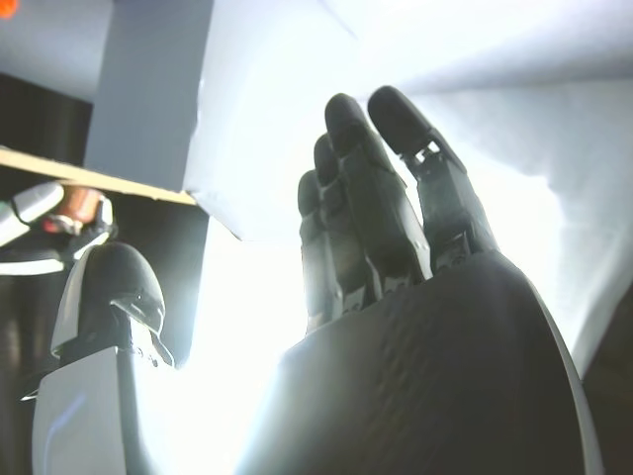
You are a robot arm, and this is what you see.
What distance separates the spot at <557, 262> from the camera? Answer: Approximately 27.5 centimeters.
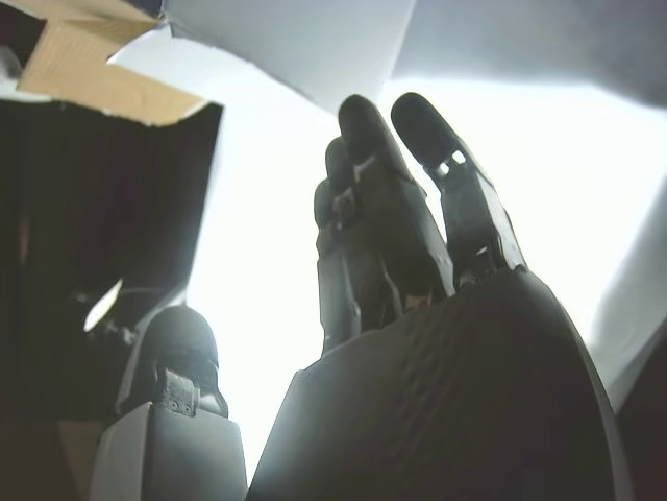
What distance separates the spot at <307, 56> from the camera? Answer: Approximately 17.6 centimeters.
